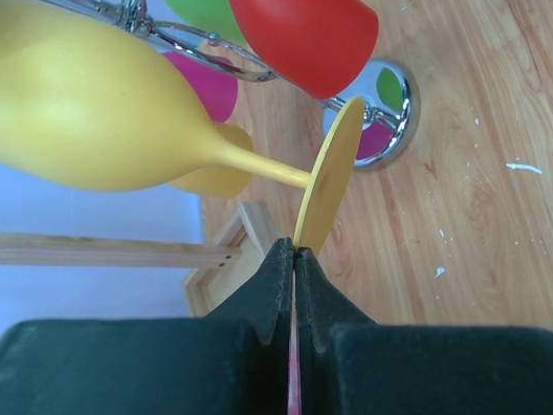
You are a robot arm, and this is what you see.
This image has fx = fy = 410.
Input: Estimate, in the real 3D scene, the distance from pixel <407, 83> to pixel <390, 113>.
Output: 4.1 cm
Input: closest to cam between pixel <278, 39> and pixel <192, 224>?
Output: pixel <278, 39>
Input: Any idea how far pixel <278, 39> is from pixel <412, 227>?
Output: 28.1 cm
Input: What depth would a depth sensor at the camera report for pixel <407, 83>?
Output: 48.3 cm
Input: Where along the depth axis is pixel <415, 292>, counting from the camera?
Output: 46.2 cm
Input: Say which is more distant from the camera: pixel <10, 153> or pixel <390, 113>.
Output: pixel <390, 113>
Input: Say the depth of pixel <412, 227>.
Output: 47.4 cm
